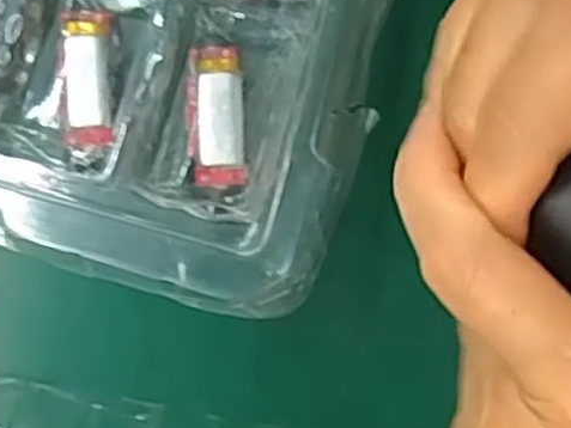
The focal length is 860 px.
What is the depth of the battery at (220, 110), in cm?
26.6
